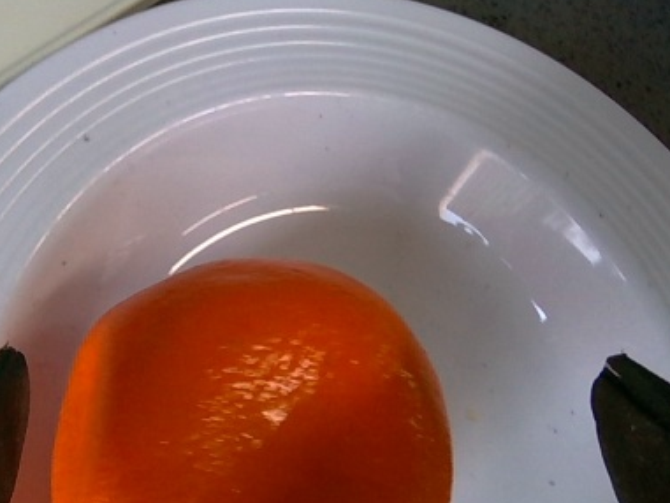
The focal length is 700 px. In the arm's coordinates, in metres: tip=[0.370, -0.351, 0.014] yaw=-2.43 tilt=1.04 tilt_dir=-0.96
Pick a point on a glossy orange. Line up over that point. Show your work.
Glossy orange: pixel (252, 454)
Where the gripper would land: (290, 387)
Gap right in the image ≈ -0.006 m
Gap up in the image ≈ -0.010 m
Image right, in the arm's axes = (cos(yaw), sin(yaw)) = (cos(-2.43), sin(-2.43)) = (-0.757, -0.653)
Image up, in the arm's axes = (-sin(yaw), cos(yaw)) = (0.653, -0.757)
Move = gap right × image right + gap up × image up = -0.006 × (-0.757, -0.653) + (-0.010) × (0.653, -0.757) = (-0.002, 0.011) m
New position = tip + move = (0.370, -0.351) + (-0.002, 0.011) = (0.368, -0.340) m
Length of the move = √((-0.002)² + 0.011²) = 0.011 m
Lined up to begin with (within 0.02 m)? 0.011 < 0.02, so yes
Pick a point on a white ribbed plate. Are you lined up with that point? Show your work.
White ribbed plate: pixel (261, 58)
Where the gripper would land: (290, 387)
Gap right in the image ≈ 0.001 m
Gap up in the image ≈ 0.087 m
Image right, in the arm's axes = (cos(yaw), sin(yaw)) = (cos(-2.43), sin(-2.43)) = (-0.757, -0.653)
Image up, in the arm's axes = (-sin(yaw), cos(yaw)) = (0.653, -0.757)
Move = gap right × image right + gap up × image up = 0.001 × (-0.757, -0.653) + 0.087 × (0.653, -0.757) = (0.056, -0.067) m
New position = tip + move = (0.370, -0.351) + (0.056, -0.067) = (0.426, -0.418) m
Length of the move = √(0.056² + (-0.067)²) = 0.087 m
Lined up (within 0.02 m)? 0.087 ≥ 0.02, so no
